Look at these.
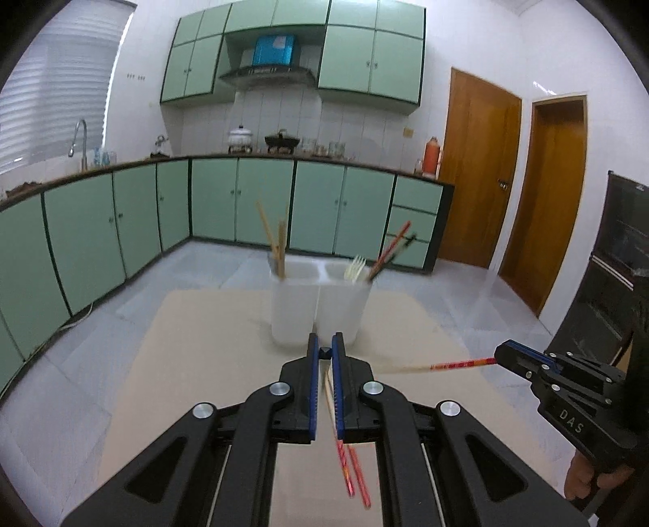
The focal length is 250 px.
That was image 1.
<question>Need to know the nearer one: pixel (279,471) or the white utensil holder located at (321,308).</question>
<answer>pixel (279,471)</answer>
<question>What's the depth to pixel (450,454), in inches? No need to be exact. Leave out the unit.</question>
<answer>2</answer>
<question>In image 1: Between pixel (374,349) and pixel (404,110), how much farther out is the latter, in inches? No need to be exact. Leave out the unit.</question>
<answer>50</answer>
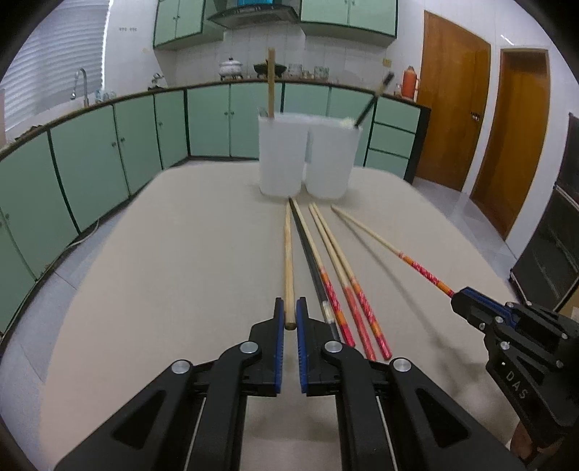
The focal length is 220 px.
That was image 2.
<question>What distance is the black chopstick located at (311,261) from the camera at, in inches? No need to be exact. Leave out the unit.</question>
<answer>9</answer>
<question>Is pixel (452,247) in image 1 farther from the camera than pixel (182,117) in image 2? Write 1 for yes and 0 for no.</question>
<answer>1</answer>
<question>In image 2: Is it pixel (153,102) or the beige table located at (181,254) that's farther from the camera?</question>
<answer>pixel (153,102)</answer>
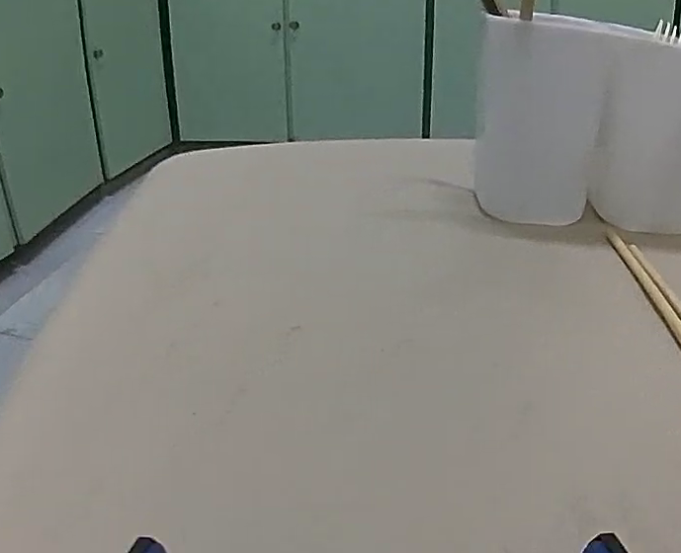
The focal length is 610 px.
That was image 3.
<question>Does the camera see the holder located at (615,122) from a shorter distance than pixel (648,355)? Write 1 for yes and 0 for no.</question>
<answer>0</answer>
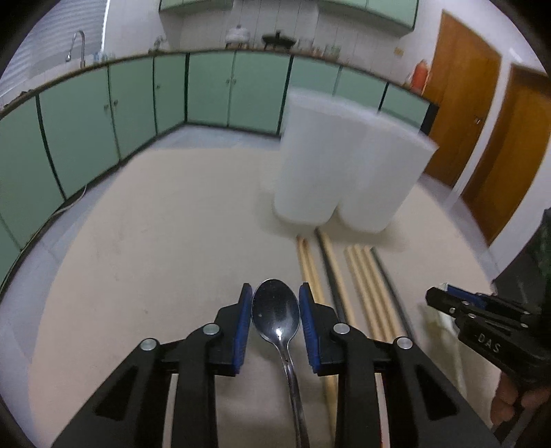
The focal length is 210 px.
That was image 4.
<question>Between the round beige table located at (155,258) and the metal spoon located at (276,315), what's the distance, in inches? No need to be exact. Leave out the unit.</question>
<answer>5</answer>
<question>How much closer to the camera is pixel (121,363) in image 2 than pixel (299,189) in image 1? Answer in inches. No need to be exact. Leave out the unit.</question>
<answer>64</answer>
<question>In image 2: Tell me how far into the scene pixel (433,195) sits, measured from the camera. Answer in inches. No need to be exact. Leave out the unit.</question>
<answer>70</answer>
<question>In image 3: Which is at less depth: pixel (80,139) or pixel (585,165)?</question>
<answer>pixel (585,165)</answer>
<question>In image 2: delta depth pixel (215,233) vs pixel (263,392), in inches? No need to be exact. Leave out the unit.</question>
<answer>8</answer>
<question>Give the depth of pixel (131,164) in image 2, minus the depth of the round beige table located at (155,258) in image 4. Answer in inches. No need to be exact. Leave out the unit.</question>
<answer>41</answer>
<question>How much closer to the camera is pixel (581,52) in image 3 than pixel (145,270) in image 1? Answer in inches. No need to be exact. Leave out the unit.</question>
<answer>46</answer>
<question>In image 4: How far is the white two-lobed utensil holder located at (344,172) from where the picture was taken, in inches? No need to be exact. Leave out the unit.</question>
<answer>7</answer>
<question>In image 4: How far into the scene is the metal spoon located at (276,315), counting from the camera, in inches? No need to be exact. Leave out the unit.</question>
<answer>4</answer>
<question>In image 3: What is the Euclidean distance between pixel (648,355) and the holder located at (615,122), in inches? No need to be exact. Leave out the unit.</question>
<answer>6</answer>
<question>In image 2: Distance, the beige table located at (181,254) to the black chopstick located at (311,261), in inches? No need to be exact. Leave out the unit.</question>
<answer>6</answer>
